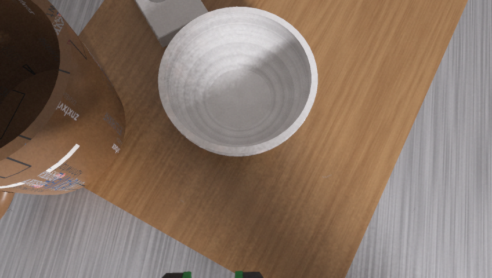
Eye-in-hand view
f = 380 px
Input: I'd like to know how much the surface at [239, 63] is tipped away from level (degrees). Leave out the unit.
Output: 33
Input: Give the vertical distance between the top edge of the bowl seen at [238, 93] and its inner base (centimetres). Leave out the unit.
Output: 3.1
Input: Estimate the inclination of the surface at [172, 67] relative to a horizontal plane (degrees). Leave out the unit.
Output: 80
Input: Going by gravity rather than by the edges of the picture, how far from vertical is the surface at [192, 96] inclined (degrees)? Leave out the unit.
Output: 49
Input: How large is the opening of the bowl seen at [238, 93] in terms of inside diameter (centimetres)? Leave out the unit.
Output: 7.7
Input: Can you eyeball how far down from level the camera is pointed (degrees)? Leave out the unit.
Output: 74
